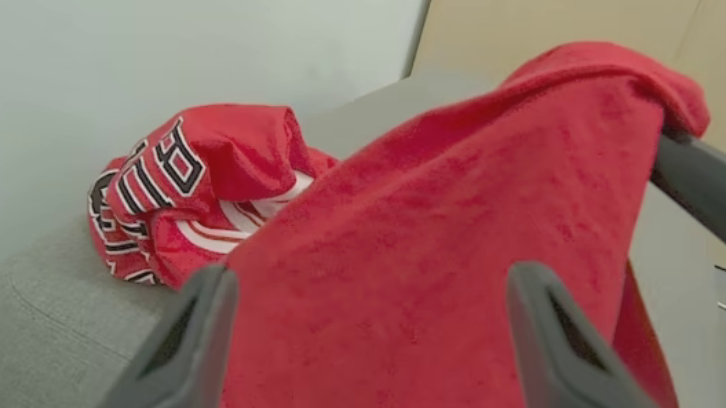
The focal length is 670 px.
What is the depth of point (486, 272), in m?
0.17
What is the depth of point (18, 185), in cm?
74.3
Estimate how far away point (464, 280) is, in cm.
17.4
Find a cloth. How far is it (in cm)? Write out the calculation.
Pixel: (185, 196)
Opposite edges: (103, 257), (294, 117)
Apparent size = √((294 - 103)² + (257 - 117)²) = 237 px
True size ≈ 16.5 cm
Distance from the camera = focal length · true size / apparent size = 670 · 16.5 / 237 = 46.6 cm
